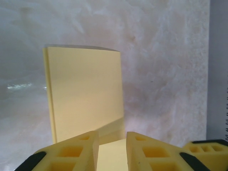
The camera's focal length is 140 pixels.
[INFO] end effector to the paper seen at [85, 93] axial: 6.6 cm
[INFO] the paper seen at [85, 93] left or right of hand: Left
